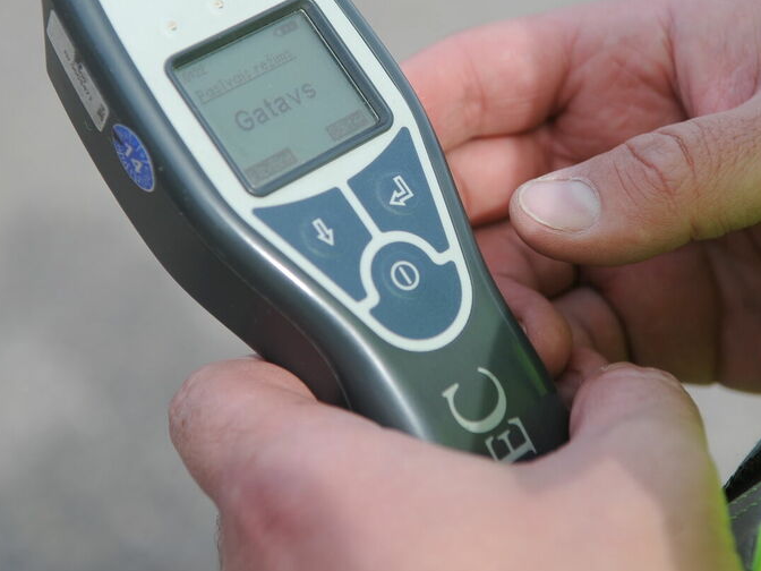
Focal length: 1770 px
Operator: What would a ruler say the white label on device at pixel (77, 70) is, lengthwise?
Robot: 2.6 cm
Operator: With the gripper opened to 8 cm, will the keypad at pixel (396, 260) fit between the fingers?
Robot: yes
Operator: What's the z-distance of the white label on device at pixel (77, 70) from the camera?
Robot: 36.6 cm
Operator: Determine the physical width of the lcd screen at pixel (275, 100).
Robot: 3.9 cm
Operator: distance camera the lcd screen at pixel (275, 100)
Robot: 38.1 cm
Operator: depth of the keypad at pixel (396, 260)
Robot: 37.3 cm
